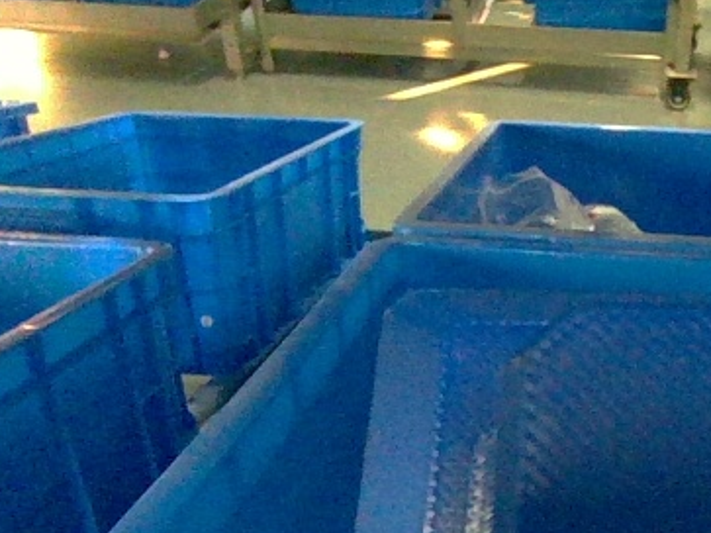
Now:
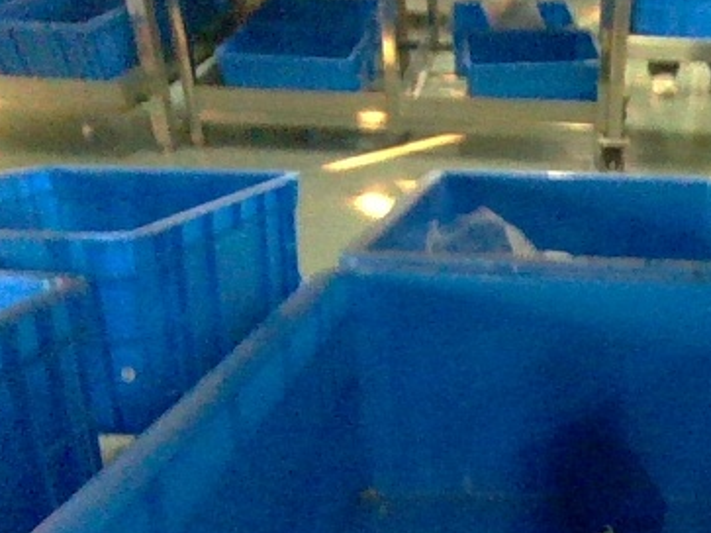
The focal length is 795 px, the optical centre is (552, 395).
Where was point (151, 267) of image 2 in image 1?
[227, 225]
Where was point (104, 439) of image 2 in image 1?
[186, 379]
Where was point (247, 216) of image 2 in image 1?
[313, 169]
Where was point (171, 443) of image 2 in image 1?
[246, 418]
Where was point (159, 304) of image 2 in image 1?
[234, 258]
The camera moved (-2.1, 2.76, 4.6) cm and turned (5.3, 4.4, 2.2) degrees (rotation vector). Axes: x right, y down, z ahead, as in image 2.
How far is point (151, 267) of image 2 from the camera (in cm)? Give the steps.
In image 1: (227, 225)
Lens distortion: small
Without the rotation = (227, 225) rotated by (-5.3, -4.4, -2.2) degrees = (154, 310)
Parallax in y = 310 - 267 = 43 px
Pixels from centre = 310 - 395 = -85 px
Depth = (focal length * move down - pixels from centre * move ahead) / parallax = (795 * 2.76 - (-85) * 4.6) / 43 = (2194.2 - (-391)) / 43 = 2585.2 / 43 = 60.1 cm
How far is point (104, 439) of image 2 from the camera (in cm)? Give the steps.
In image 1: (186, 379)
Lens distortion: small
Without the rotation = (186, 379) rotated by (-5.3, -4.4, -2.2) degrees = (109, 469)
Parallax in y = 469 - 439 = 30 px
Pixels from centre = 469 - 395 = 74 px
Depth = (focal length * move down - pixels from centre * move ahead) / parallax = (795 * 2.76 - 74 * 4.6) / 30 = (2194.2 - 340.4) / 30 = 1853.8 / 30 = 61.8 cm
